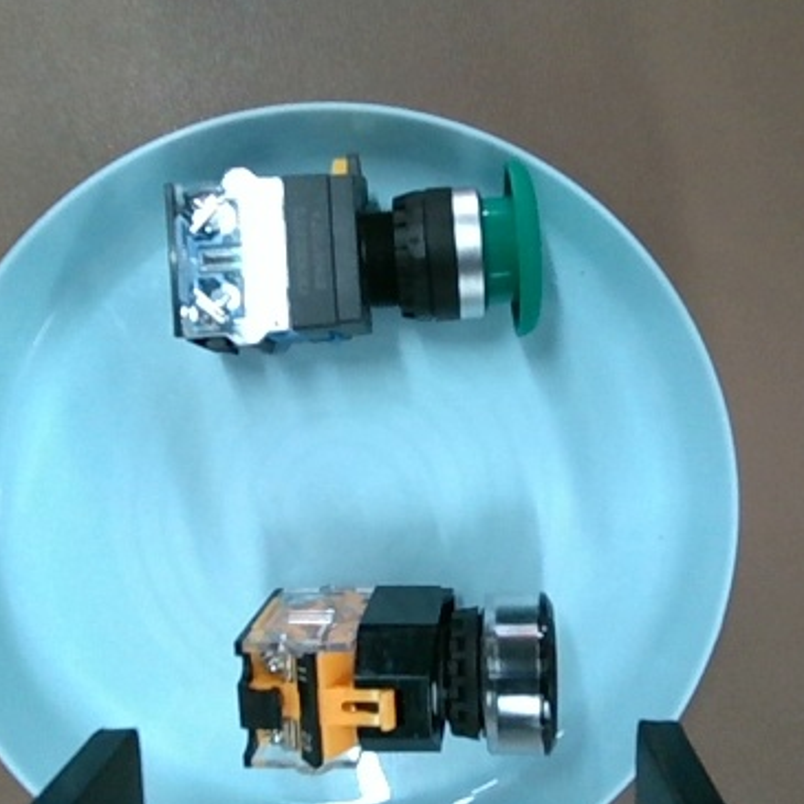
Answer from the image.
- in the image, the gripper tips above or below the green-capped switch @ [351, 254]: below
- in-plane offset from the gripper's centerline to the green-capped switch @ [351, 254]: left 10 mm, up 95 mm
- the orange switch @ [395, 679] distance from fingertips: 14 mm
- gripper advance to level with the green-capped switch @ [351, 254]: 22 mm
